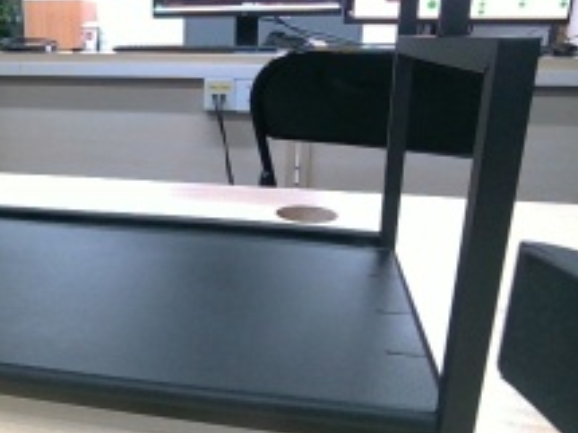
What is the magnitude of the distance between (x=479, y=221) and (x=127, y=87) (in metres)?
1.52

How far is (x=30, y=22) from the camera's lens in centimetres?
395.6

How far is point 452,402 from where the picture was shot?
0.25 metres

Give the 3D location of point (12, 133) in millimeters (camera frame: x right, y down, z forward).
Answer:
(-835, -255, 1660)

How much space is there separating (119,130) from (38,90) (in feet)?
0.89

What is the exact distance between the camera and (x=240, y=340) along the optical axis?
32.1 cm

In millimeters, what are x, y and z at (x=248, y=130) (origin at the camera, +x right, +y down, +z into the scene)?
(-117, -239, 1637)

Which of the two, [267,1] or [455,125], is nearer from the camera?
[455,125]

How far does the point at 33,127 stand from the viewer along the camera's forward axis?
1.65 m

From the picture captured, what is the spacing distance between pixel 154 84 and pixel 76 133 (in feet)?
0.92

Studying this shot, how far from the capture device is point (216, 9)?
1893 mm

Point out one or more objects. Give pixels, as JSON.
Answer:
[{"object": "black rack", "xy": [149, 294]}]

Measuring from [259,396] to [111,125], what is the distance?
1.50 metres

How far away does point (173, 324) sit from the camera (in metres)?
0.33

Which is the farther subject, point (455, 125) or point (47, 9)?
point (47, 9)

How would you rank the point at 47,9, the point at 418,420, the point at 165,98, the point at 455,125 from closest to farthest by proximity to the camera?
the point at 418,420 < the point at 455,125 < the point at 165,98 < the point at 47,9

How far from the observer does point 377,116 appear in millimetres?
1065

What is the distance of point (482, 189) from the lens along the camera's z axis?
0.23m
